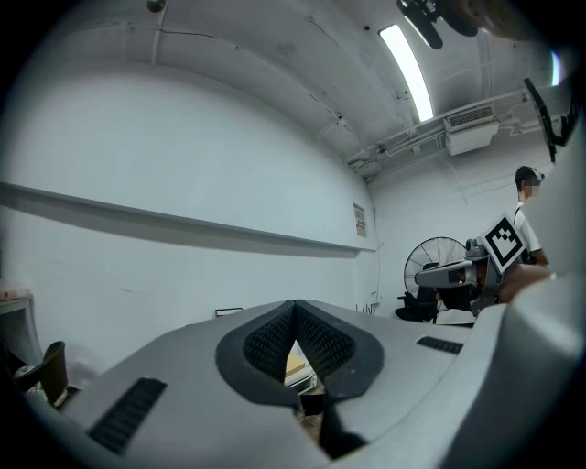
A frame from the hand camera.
* **measured depth of the point at [392, 265] (centimeters):** 232
* **the point at [278, 162] camera distance (centimeters):** 127
* **estimated depth of the point at [326, 254] (centimeters):** 174
* **3D dist the point at [310, 275] to the point at [229, 248] (centimeters):** 92
* **direct distance the point at [326, 254]–the point at [227, 222] (centimeters):** 127
* **depth at the point at [229, 248] (centimeters):** 101
* **depth at the point at [227, 222] (centimeters):** 88
